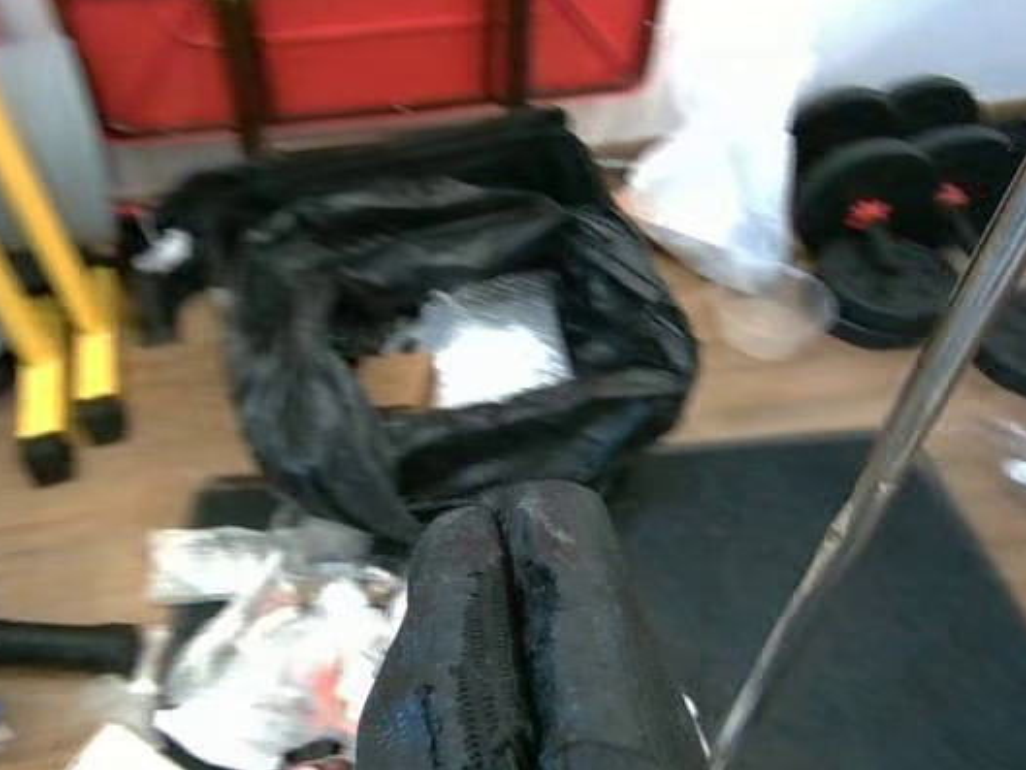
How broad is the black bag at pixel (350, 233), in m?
0.489 m.

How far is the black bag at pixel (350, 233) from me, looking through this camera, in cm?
95.5 cm.

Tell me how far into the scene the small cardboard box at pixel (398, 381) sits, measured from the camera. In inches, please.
35.1 in.

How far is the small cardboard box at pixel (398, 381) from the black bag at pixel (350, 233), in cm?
20.3 cm.

